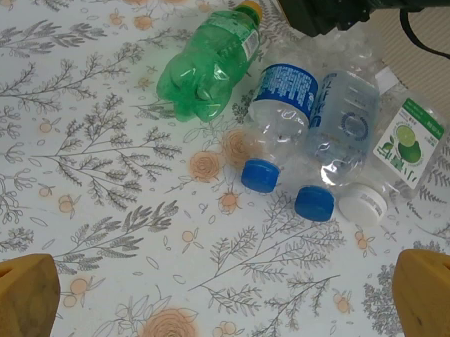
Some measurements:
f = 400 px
The real width of the blue-capped bottle at (276, 127) is roughly 5.4cm.
To grasp the green plastic bottle at (198, 79), the gripper must open about 5.6cm.
The camera sees the green plastic bottle at (198, 79) at a depth of 31.7cm.
